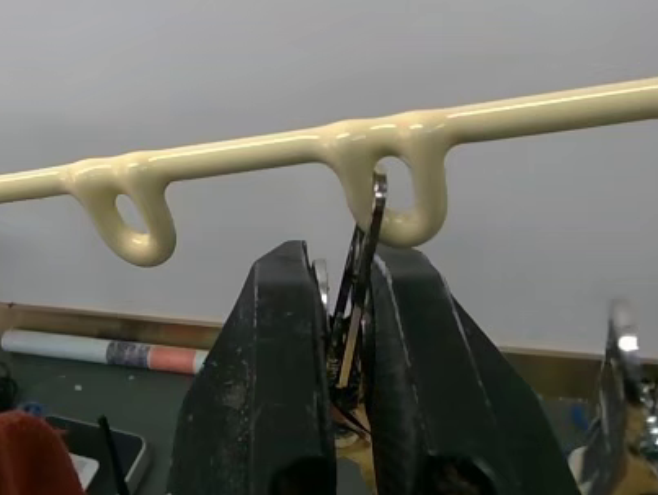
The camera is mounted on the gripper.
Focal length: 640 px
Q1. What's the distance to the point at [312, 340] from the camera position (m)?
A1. approx. 0.073 metres

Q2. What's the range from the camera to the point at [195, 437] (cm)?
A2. approx. 6.6 centimetres

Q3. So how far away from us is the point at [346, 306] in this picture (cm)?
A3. approx. 9.2 centimetres

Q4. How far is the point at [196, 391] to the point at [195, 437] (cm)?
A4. approx. 0.6 centimetres

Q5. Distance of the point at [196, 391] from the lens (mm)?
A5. approx. 71 millimetres

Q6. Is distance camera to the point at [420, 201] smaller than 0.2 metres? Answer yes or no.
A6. yes

